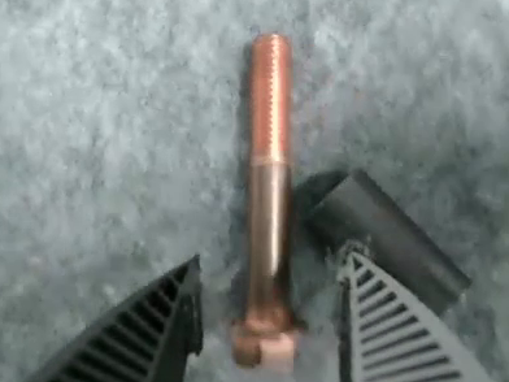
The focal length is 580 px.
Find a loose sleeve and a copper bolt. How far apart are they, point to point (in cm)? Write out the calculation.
Loose sleeve: pixel (381, 231), depth ≈ 12.1 cm
Copper bolt: pixel (269, 139), depth ≈ 13.0 cm
Offset across the image ≈ 3.0 cm
Depth offset = 13.0 − 12.1 = 0.9 cm
Straight-line distance = √(offset across the image² + depth offset²) = √(3.0² + 0.9²) = 3.1 cm
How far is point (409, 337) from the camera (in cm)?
9.5
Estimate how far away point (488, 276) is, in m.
0.13
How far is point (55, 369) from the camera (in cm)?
9.6
